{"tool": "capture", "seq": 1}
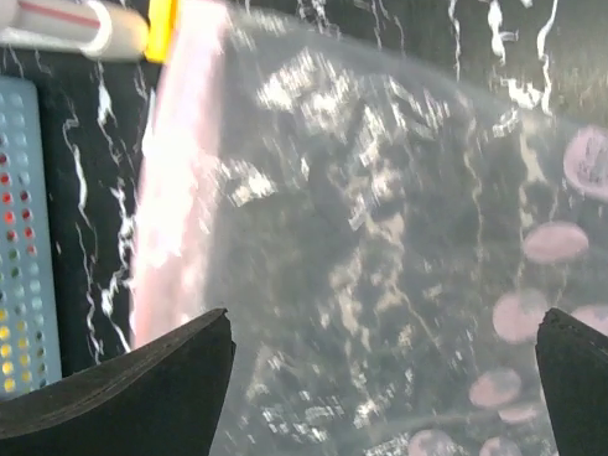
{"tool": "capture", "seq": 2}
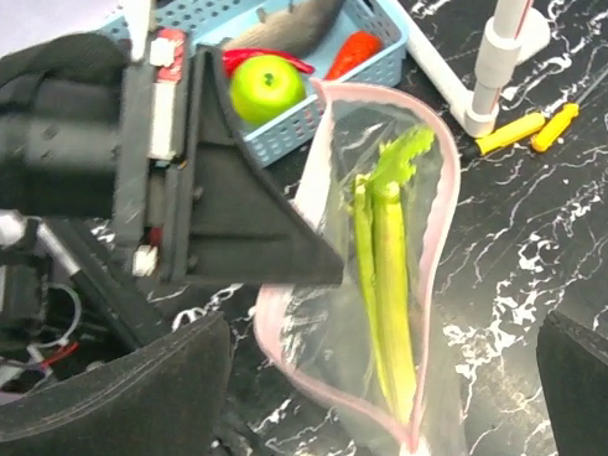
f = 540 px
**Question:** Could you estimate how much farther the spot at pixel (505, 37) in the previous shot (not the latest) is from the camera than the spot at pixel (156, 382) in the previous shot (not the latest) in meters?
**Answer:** 0.206

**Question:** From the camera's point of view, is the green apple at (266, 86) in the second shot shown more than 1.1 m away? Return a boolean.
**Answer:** False

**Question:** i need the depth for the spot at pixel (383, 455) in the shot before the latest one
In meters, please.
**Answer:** 0.390

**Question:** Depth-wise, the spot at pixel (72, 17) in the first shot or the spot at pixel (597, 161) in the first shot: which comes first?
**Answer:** spot at pixel (597, 161) in the first shot

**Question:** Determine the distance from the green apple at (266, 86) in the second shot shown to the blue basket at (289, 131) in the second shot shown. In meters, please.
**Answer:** 0.050

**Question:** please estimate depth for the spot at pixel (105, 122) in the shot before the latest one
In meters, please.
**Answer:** 0.450

